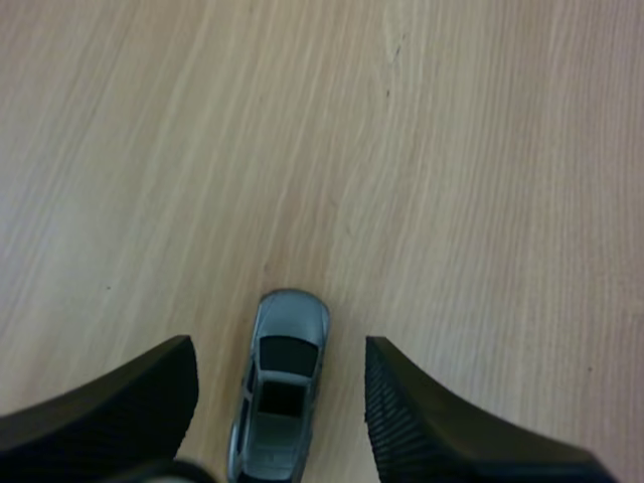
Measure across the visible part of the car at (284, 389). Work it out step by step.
True size ≈ 2.4 cm
Endpoints: (242, 382), (315, 394)
Size in pixels = sqrt((315 - 242)^2 + (394 - 382)^2) = 74 px
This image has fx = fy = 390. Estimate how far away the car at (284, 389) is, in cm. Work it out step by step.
Depth = focal length * true size / size in pixels = 390 * 2.4 / 74 = 12.6 cm
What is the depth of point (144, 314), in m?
0.14
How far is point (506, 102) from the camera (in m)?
0.18
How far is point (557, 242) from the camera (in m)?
0.17
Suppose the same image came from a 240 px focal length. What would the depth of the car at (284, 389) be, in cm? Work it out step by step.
Depth = focal length * true size / size in pixels = 240 * 2.4 / 74 = 7.8 cm
